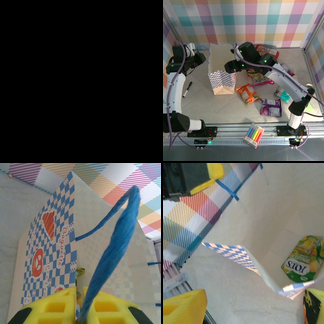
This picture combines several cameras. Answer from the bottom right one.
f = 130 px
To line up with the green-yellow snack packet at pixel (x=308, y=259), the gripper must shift right.
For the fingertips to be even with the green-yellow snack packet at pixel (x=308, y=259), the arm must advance 9.4in.
